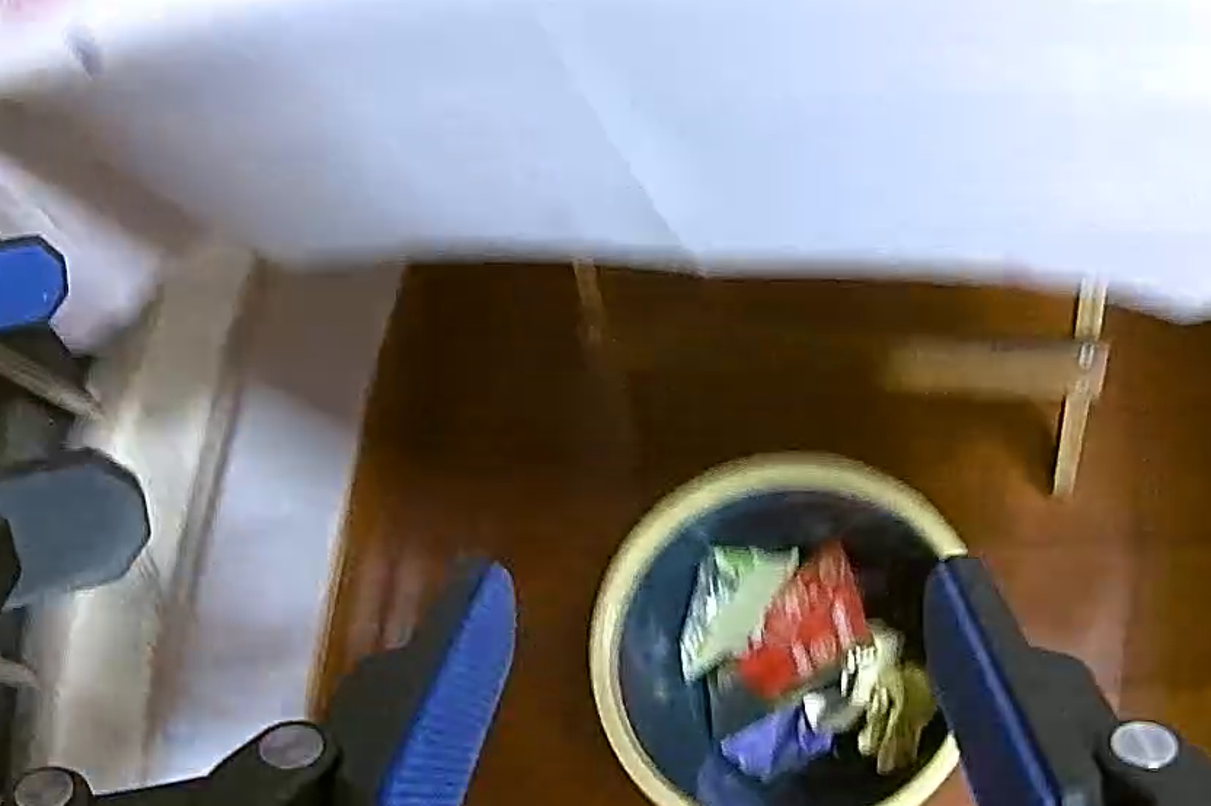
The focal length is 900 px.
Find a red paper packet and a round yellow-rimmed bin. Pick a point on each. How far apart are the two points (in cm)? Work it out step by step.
Red paper packet: at (815, 621), depth ≈ 60.3 cm
Round yellow-rimmed bin: at (766, 496), depth ≈ 57.1 cm
Difference in the image plane ≈ 10.3 cm
Depth difference = 60.3 − 57.1 = 3.2 cm
Distance = √(difference in the image plane² + depth difference²) = √(10.3² + 3.2²) = 10.8 cm
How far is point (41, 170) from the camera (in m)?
0.310
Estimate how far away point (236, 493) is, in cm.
65.0
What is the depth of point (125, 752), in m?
0.504
